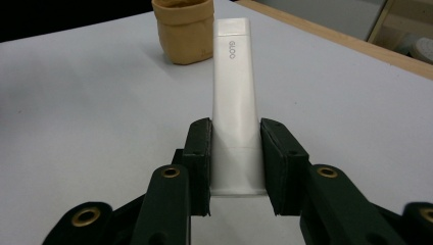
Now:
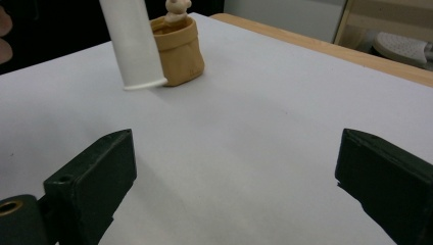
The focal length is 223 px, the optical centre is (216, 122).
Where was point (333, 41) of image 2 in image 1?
[366, 39]
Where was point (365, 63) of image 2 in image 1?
[393, 63]
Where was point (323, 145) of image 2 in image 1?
[328, 139]
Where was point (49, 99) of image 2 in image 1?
[63, 65]
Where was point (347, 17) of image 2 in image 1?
[385, 18]
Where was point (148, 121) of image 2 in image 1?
[152, 95]
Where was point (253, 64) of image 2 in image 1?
[269, 51]
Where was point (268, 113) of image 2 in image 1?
[275, 101]
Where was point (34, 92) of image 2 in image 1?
[50, 57]
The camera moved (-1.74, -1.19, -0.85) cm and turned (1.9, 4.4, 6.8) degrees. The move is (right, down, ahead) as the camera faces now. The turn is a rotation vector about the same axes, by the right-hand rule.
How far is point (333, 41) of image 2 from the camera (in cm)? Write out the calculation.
Match in image 1: (366, 39)
Lens distortion: small
Without the rotation = (366, 39) rotated by (-1.9, -4.4, -6.8) degrees = (331, 36)
Disparity in y = 36 − 41 = -5 px, too small to triangulate
Depth ≈ 131.1 cm
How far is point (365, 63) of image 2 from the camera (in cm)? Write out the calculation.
Match in image 1: (393, 63)
Lens distortion: small
Without the rotation = (393, 63) rotated by (-1.9, -4.4, -6.8) degrees = (358, 56)
Disparity in x = 358 − 365 = -7 px, too small to triangulate
Depth ≈ 38.2 cm
